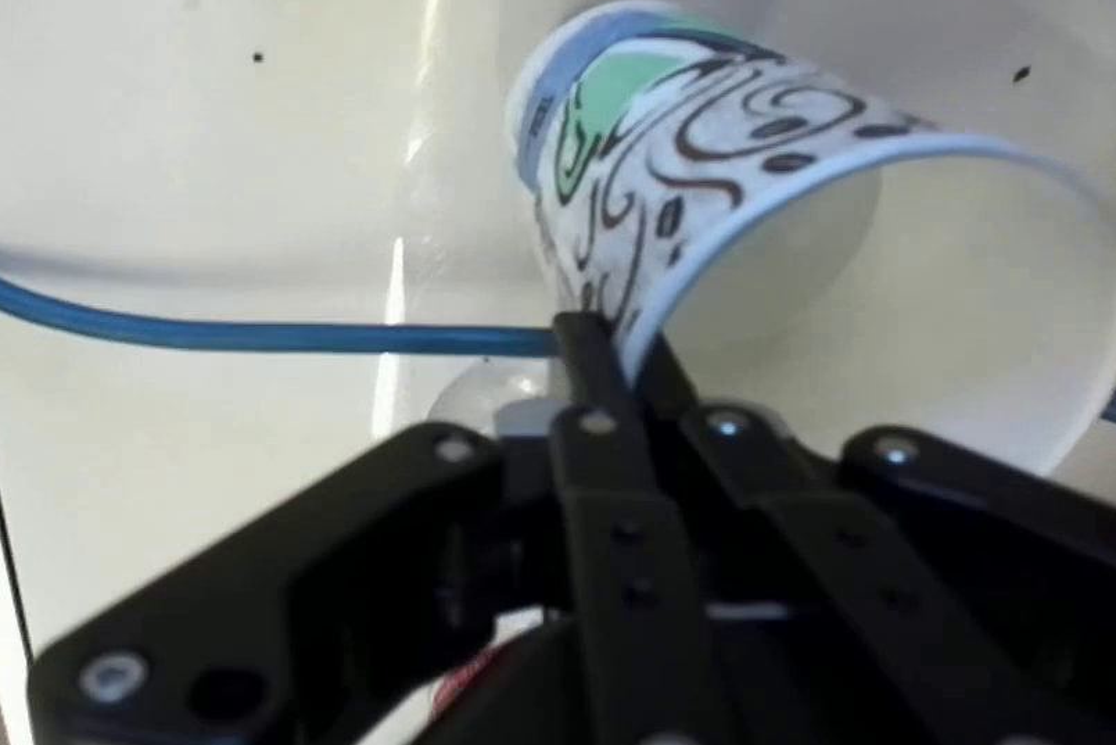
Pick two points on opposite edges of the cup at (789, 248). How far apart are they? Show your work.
True size ≈ 12.3 cm
Edges: (511, 135), (1113, 380)
Apparent size = √((1113 − 511)² + (380 − 135)²) = 650 px
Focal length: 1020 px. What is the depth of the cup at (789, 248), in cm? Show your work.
Distance from the camera = focal length × true size / apparent size = 1020 × 12.3 / 650 = 19.3 cm
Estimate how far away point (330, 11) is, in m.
0.250
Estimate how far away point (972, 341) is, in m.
0.191
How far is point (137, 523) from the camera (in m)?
0.360
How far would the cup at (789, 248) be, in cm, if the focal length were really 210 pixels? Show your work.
Distance from the camera = focal length × true size / apparent size = 210 × 12.3 / 650 = 4.0 cm
